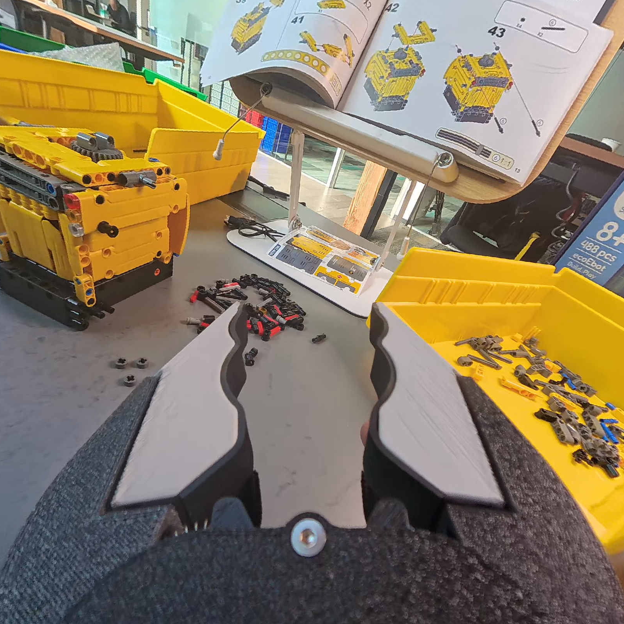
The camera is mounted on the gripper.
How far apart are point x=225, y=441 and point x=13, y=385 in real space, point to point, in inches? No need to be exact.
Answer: 7
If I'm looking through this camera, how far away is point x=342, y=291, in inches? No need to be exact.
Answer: 15
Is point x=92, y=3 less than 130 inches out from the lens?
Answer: no
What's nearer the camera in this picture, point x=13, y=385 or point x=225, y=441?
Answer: point x=225, y=441
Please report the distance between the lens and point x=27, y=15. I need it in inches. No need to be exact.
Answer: 105
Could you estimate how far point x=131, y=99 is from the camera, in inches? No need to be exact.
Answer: 21
